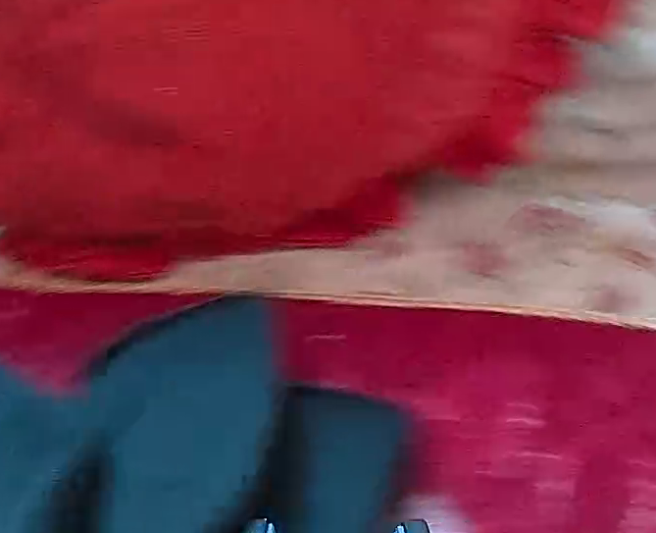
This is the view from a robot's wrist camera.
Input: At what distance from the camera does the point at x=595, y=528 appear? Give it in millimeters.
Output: 151
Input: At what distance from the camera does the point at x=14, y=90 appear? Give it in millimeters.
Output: 243
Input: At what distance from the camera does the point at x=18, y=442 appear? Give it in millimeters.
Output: 175
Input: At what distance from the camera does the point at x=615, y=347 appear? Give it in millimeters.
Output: 197
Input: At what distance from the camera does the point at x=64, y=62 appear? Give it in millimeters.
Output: 232
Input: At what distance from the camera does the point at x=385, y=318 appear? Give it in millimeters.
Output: 224
